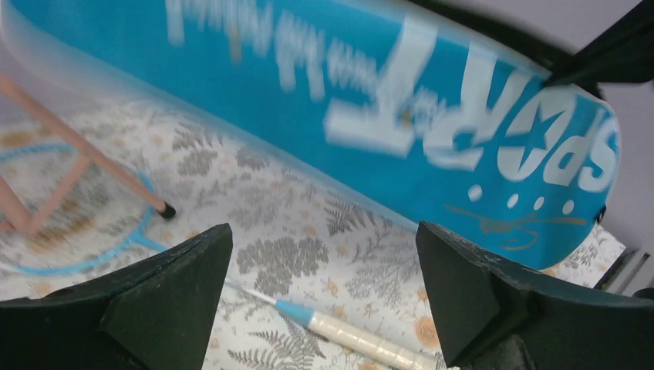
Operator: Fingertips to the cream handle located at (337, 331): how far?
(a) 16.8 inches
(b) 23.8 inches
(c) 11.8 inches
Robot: c
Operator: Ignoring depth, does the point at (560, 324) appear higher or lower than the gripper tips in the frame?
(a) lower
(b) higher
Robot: a
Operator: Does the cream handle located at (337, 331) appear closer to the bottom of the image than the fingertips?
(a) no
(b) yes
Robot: b
